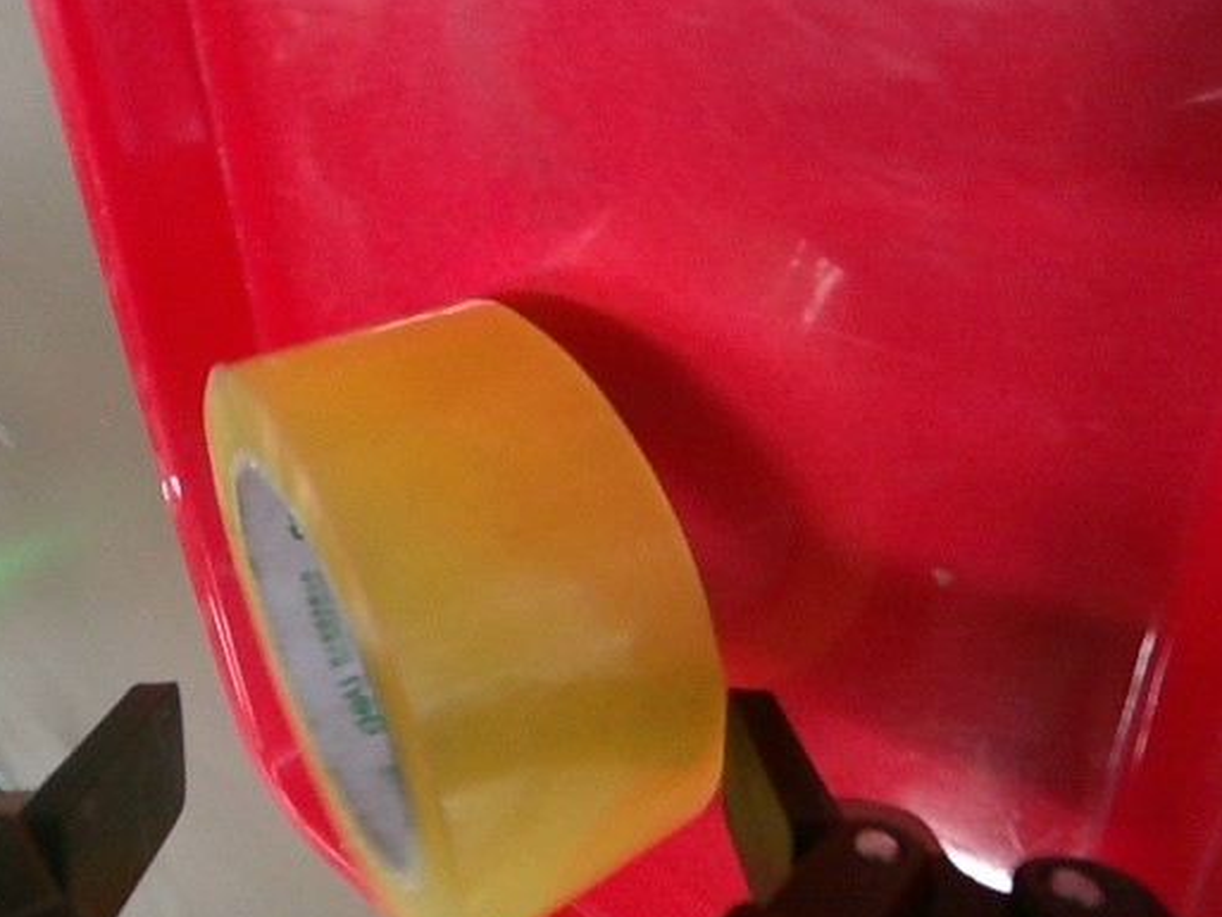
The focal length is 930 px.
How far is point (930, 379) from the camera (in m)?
0.14
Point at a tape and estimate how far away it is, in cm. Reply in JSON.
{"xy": [520, 589], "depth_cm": 13.2}
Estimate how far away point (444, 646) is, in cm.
12.6
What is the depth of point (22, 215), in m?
0.36
